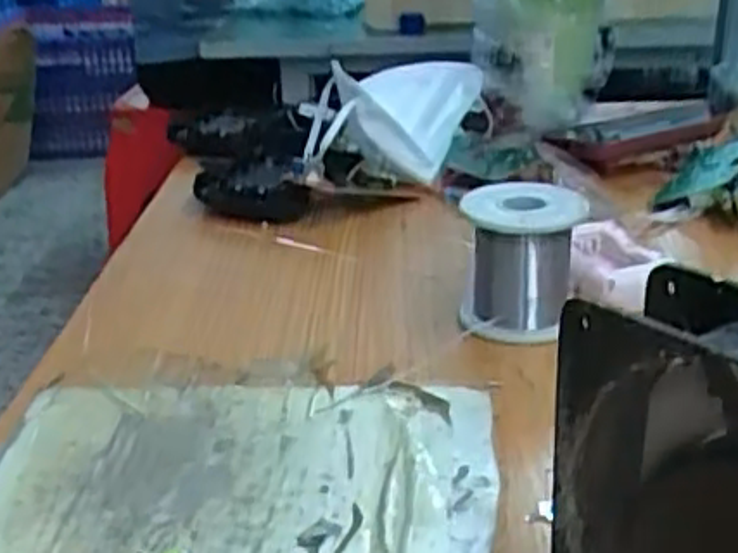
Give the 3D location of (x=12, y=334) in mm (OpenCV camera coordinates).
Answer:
(-748, 122, 2129)

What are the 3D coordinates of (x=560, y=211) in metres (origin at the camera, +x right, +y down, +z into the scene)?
(0.094, -0.032, 0.494)

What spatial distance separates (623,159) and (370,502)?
0.439 m

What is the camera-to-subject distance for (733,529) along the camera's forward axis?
0.258 metres

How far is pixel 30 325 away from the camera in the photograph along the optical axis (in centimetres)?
215.9

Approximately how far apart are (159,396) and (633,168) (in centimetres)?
43.2

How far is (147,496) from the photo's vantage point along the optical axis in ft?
1.252

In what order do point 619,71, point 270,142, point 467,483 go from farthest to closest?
point 619,71, point 270,142, point 467,483

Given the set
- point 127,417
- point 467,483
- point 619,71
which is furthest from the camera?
point 619,71

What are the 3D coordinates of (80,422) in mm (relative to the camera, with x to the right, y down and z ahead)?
(-124, 63, 436)

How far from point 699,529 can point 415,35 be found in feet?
3.633

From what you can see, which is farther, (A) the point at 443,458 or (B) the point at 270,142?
(B) the point at 270,142

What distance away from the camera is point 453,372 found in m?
0.467

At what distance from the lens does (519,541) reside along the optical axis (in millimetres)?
355

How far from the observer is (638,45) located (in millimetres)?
1279

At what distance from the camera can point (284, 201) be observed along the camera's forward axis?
0.675 meters

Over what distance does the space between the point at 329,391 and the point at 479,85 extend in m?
0.357

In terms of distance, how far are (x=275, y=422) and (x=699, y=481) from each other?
216mm

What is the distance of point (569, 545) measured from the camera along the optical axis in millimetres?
290

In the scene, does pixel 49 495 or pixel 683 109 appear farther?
pixel 683 109

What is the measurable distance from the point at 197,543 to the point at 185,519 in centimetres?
1.4

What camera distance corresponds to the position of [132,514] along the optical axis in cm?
37.2

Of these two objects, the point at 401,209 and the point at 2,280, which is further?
the point at 2,280
